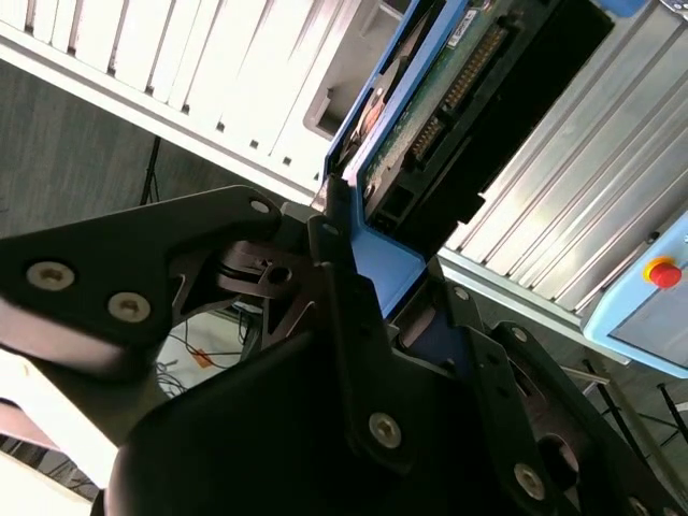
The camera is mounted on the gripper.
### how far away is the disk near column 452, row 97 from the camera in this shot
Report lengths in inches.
From where the picture was taken, the disk near column 452, row 97 is about 4.5 inches away.

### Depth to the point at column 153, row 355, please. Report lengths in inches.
From the lens, the point at column 153, row 355 is about 2.7 inches away.

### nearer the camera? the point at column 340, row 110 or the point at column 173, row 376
Weighing the point at column 340, row 110 against the point at column 173, row 376 for camera distance, the nearer is the point at column 340, row 110.

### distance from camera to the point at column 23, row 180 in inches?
Looking through the camera, the point at column 23, row 180 is about 53.9 inches away.

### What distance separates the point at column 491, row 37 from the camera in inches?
The point at column 491, row 37 appears at a camera distance of 4.3 inches.

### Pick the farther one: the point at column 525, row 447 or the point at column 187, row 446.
Of the point at column 525, row 447 and the point at column 187, row 446, the camera is farther from the point at column 525, row 447.

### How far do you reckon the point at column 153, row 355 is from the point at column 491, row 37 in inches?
Measured in 3D, the distance from the point at column 153, row 355 to the point at column 491, row 37 is 4.2 inches.

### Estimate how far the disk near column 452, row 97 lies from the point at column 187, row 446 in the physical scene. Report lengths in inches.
The segment joining the point at column 187, row 446 and the disk near column 452, row 97 has a length of 4.1 inches.

